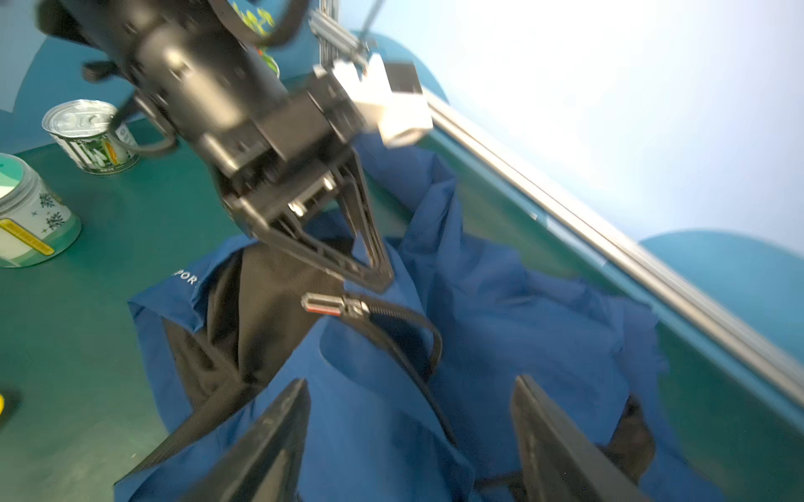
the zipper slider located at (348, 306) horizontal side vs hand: left
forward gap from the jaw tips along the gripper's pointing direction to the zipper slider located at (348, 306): 6.9 cm
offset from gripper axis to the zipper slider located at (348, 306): 3.0 cm left, 2.3 cm down
